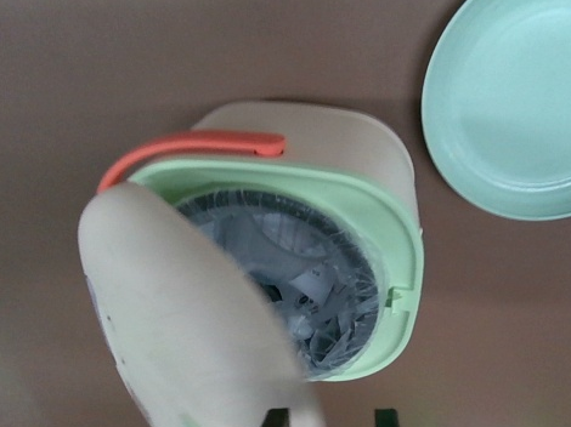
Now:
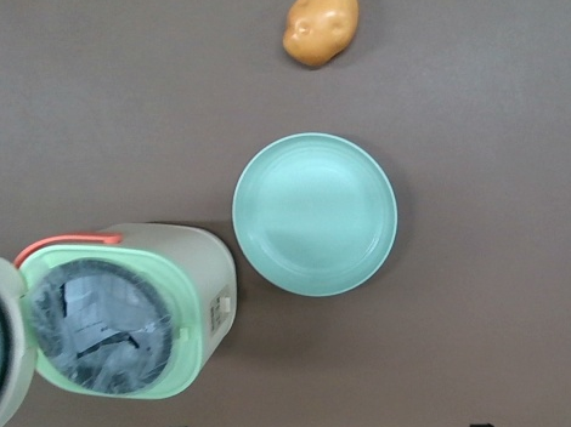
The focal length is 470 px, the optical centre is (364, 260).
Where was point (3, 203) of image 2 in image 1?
[35, 58]
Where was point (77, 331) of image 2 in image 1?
hidden
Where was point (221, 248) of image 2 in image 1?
[402, 148]
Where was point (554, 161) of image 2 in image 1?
out of view
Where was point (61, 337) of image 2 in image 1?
hidden
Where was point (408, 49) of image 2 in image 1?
out of view
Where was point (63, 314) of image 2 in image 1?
hidden
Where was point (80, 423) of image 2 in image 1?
hidden
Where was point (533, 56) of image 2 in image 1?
out of view
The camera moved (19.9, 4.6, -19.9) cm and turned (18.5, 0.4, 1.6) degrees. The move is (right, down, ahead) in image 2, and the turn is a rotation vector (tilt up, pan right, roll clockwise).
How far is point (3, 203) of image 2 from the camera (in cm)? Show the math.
Match in image 1: (35, 58)
Lens distortion: too large to triangulate
Depth ≈ 60.8 cm
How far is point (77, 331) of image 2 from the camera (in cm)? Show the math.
Match in image 1: hidden, so can't triangulate
Depth ≈ 45.7 cm
